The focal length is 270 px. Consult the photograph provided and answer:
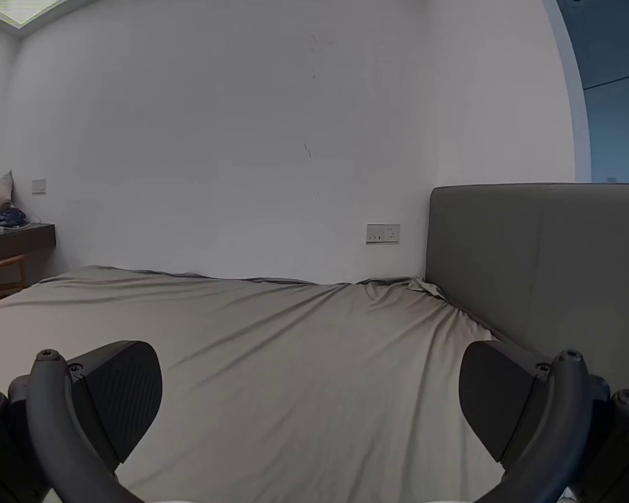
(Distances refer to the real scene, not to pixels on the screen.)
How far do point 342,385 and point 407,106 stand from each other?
4.241ft

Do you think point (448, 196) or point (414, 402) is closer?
point (414, 402)

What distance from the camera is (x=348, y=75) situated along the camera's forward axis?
3.742ft

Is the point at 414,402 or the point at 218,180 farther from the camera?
the point at 218,180

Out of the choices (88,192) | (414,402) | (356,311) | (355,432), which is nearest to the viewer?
(355,432)

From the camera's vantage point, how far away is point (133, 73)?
1.031m

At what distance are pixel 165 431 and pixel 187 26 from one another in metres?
1.740

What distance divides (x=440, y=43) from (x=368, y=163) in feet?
2.710

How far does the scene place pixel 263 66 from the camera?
110.1 centimetres

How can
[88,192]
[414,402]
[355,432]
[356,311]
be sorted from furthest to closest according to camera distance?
[88,192] > [356,311] > [414,402] > [355,432]

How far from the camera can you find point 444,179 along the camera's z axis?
1.253 m

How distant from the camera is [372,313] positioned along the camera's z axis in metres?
1.002

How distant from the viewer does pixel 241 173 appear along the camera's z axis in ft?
3.986

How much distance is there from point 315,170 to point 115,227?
3.771 ft

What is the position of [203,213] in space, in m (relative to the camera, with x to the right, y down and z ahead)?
(-0.553, -0.181, 1.240)

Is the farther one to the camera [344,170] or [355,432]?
[344,170]

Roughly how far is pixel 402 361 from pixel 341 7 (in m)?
1.674

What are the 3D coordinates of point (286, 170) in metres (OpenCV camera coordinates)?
(-0.136, -0.385, 1.228)

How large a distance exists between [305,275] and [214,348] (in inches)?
27.73

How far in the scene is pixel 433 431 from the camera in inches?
16.74

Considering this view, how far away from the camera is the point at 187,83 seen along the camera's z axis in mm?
1085

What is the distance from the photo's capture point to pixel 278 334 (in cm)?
82.6

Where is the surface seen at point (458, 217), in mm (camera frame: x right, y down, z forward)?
(614, -130, 1030)
